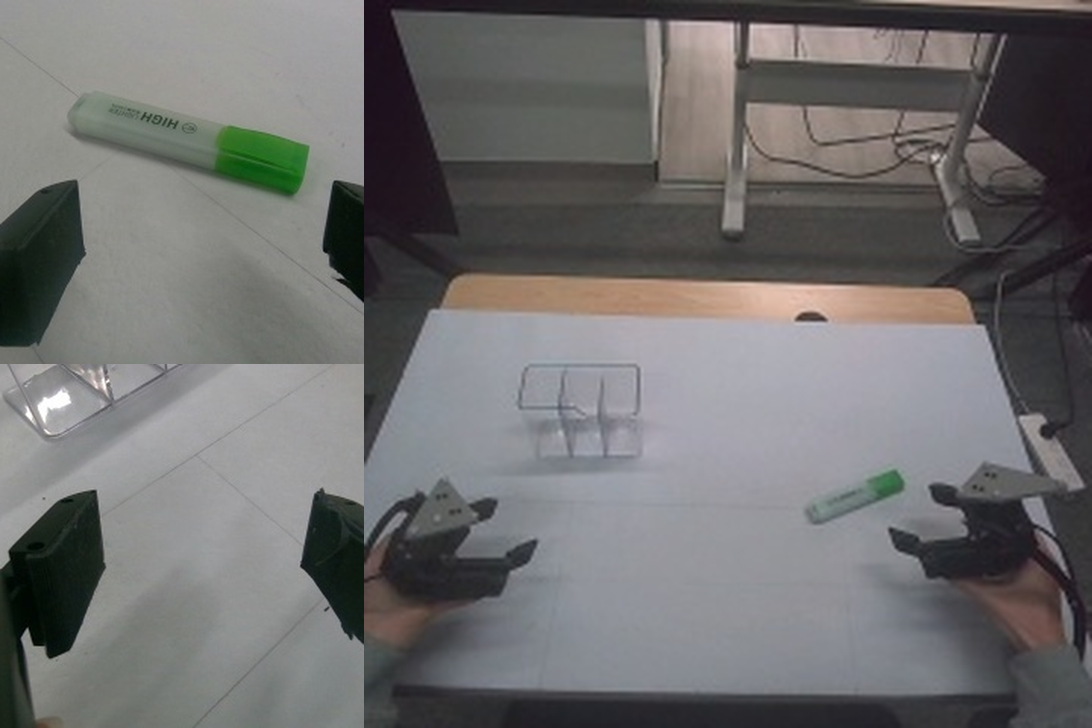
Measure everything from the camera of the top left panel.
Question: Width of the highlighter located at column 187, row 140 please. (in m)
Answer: 0.022 m

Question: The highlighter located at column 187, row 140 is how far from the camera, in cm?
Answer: 15.5 cm

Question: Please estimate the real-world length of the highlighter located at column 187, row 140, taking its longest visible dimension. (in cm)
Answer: 11.8 cm

